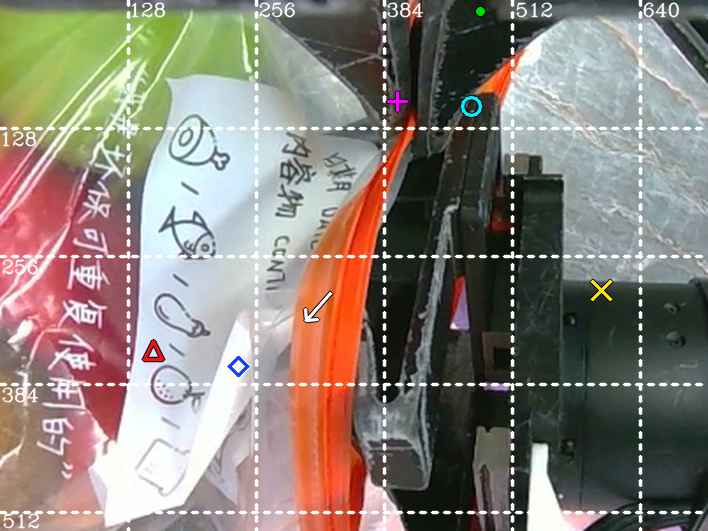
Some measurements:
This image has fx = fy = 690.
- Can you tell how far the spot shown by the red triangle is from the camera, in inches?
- 5.7 inches
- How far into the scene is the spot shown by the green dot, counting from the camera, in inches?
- 2.9 inches
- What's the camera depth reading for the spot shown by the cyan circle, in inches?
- 6.2 inches
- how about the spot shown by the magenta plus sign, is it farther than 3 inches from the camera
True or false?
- True
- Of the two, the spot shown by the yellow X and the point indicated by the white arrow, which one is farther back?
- The spot shown by the yellow X
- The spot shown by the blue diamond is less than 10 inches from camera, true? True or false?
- True
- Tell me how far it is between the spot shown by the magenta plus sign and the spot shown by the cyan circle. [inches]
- 2.1 inches
